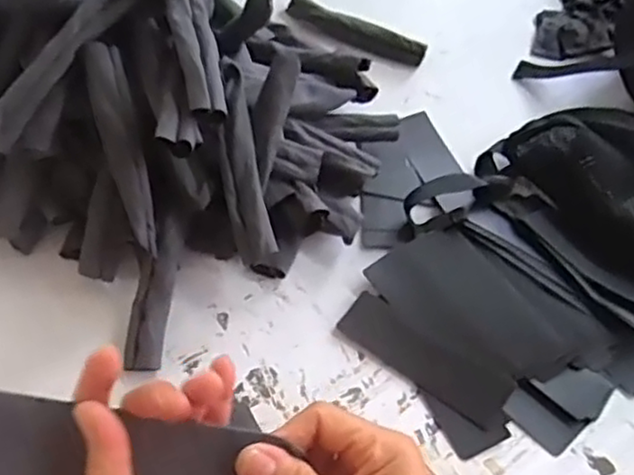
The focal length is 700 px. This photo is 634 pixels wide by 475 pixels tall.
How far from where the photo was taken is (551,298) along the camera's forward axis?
24.60 inches

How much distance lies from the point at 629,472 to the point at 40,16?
2.069 feet

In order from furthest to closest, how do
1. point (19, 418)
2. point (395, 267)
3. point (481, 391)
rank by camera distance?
point (395, 267), point (481, 391), point (19, 418)

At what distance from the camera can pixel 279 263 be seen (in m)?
0.645

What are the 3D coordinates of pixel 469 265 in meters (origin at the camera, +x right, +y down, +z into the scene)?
(0.135, 0.026, 0.645)

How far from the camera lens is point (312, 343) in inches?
24.10

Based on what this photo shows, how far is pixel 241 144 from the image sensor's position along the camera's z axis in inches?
24.05

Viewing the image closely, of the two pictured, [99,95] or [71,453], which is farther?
[99,95]

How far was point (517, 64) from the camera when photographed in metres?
0.826

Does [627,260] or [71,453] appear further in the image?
[627,260]

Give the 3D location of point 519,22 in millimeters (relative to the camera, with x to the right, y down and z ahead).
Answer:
(243, -260, 888)

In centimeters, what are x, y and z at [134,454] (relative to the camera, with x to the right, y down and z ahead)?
(-8.8, 10.5, 32.4)

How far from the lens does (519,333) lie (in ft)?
1.985

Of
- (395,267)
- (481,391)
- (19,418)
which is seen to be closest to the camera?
(19,418)

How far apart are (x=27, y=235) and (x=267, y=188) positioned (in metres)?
0.236

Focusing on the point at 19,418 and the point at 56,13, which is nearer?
the point at 19,418

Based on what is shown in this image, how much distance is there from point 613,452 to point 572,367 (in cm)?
7.2

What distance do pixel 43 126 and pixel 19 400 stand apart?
1.108 feet

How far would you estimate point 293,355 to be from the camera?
0.604 meters

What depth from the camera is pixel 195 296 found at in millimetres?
632

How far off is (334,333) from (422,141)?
263 mm

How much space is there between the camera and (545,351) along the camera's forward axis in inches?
23.63

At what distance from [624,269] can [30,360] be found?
53.4 centimetres
